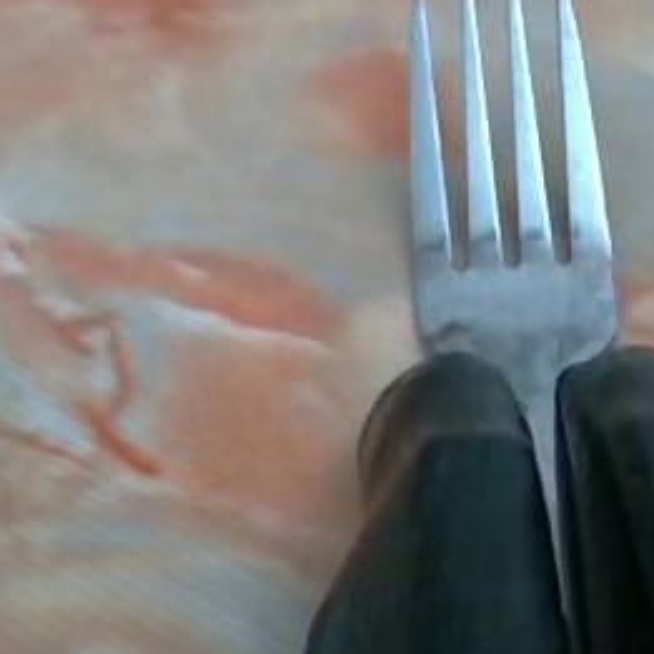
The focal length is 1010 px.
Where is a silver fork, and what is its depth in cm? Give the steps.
Position in the image: (529, 309)
Opposite edges: (414, 301), (614, 296)
Size in the image = sqrt((614 - 414)**2 + (301 - 296)**2) = 200 px
Real size ~ 2.5 cm
Distance = focal length * real size / size in the image = 1010 * 2.5 / 200 = 12.6 cm
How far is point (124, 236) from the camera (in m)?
0.134
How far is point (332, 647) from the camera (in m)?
0.081
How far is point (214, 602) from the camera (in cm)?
10.1
